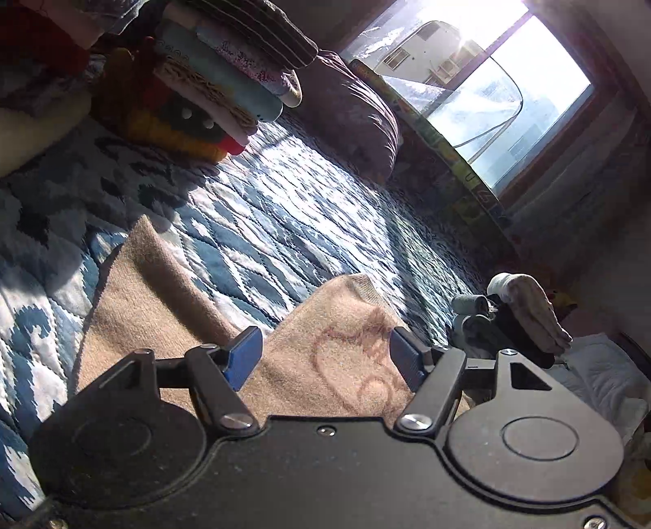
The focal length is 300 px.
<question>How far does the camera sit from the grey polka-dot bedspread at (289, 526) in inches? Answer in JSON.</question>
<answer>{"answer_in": null}</answer>
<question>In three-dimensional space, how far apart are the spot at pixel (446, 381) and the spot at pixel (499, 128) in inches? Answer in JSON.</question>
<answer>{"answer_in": 72.6}</answer>
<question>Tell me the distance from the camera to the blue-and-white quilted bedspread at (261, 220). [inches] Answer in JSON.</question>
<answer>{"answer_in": 14.1}</answer>
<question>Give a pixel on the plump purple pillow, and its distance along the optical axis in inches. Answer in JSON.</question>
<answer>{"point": [358, 118], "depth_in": 42.8}</answer>
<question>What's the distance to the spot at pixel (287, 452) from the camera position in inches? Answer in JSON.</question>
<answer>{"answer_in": 1.9}</answer>
